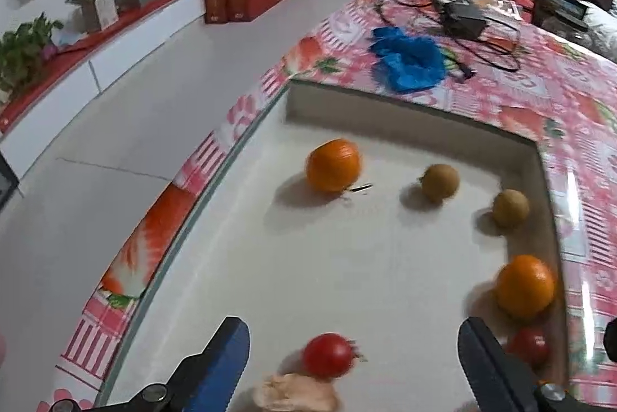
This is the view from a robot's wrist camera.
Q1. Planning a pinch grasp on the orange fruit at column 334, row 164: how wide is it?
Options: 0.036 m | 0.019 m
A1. 0.036 m

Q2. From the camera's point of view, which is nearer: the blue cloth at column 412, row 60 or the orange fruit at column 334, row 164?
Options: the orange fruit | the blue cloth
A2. the orange fruit

